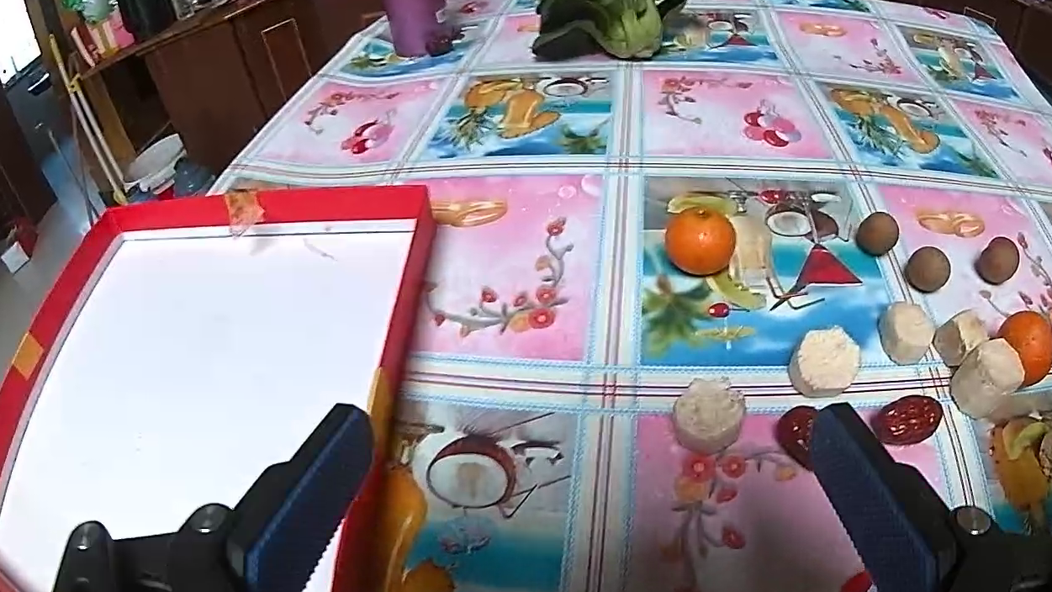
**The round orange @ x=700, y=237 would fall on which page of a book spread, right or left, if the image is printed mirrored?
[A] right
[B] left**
B

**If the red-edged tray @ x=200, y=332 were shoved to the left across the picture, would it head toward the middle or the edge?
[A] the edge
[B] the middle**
A

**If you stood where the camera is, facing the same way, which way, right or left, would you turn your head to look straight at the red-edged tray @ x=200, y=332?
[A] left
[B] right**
A

